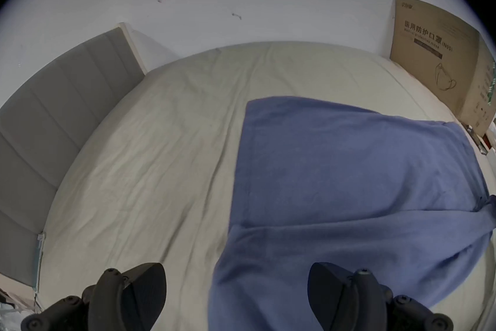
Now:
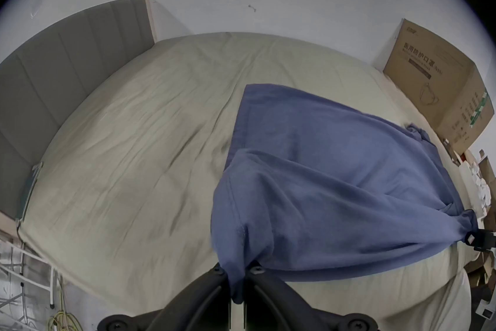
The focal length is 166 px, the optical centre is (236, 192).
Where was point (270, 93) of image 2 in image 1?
[276, 128]
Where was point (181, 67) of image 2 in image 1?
[166, 106]
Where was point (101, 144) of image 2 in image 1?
[90, 225]
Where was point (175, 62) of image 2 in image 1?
[160, 99]
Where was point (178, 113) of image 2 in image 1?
[162, 181]
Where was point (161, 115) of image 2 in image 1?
[144, 187]
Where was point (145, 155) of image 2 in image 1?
[131, 250]
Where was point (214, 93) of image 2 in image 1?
[203, 141]
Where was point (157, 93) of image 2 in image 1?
[140, 150]
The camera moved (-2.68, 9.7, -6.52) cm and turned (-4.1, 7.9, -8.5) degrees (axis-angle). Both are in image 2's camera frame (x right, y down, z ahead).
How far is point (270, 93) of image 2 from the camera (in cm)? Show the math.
In image 1: (276, 128)
Lens distortion: too large to triangulate
Depth by eye: about 29.2 cm
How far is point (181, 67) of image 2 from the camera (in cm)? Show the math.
In image 1: (166, 106)
Lens distortion: too large to triangulate
Depth by eye: about 37.9 cm
